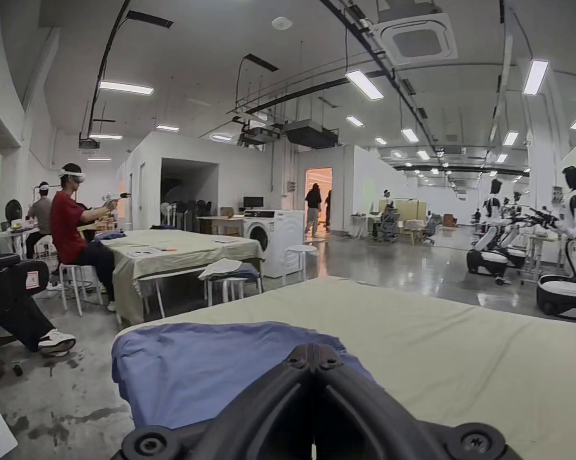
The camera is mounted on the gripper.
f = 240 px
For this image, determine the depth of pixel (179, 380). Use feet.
1.4 ft

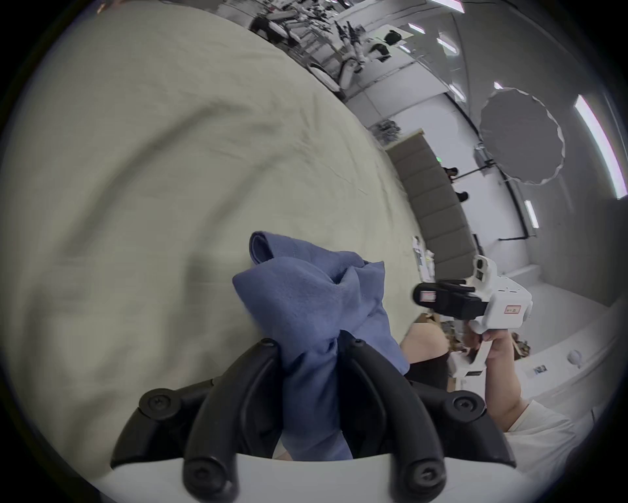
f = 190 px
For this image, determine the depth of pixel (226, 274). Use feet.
0.4 ft

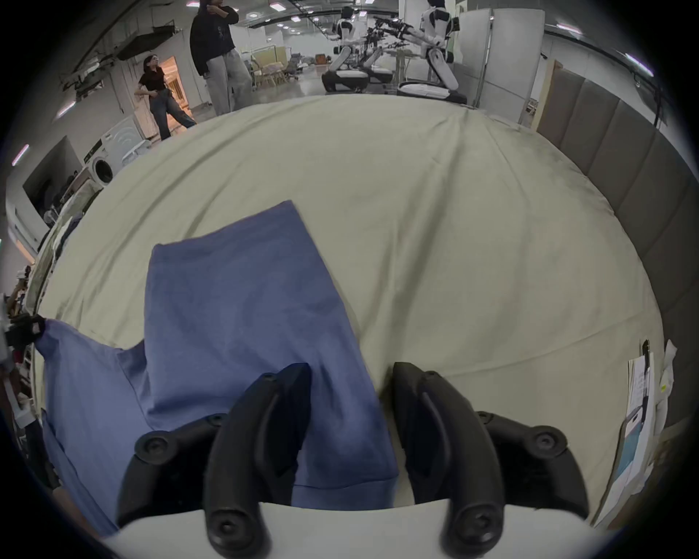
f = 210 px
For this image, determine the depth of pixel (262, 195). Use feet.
0.6 ft

